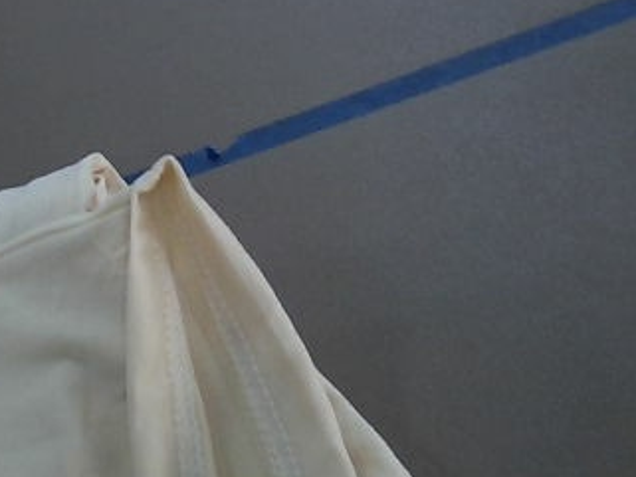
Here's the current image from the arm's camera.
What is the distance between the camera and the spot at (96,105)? That's 336 millimeters.
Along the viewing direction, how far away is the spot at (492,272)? About 277 millimeters.
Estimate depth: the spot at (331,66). 326 millimeters from the camera.
